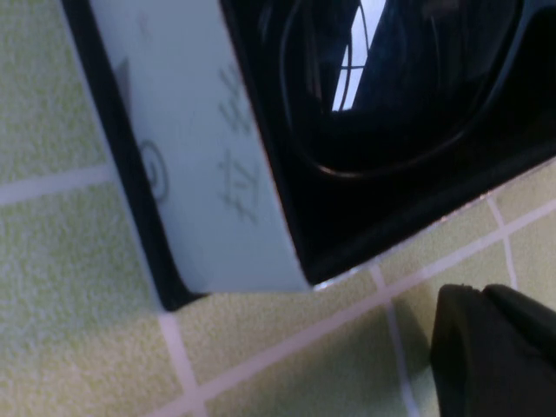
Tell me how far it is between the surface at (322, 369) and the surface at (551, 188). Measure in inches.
Approx. 3.9 in.
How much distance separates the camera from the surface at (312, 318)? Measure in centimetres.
Approx. 10.8 cm.
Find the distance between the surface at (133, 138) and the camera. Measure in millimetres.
Approx. 89 mm.
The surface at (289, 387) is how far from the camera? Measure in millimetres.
Approx. 103 mm.
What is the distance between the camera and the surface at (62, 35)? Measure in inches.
Approx. 3.5 in.
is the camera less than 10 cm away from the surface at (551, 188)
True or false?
False.
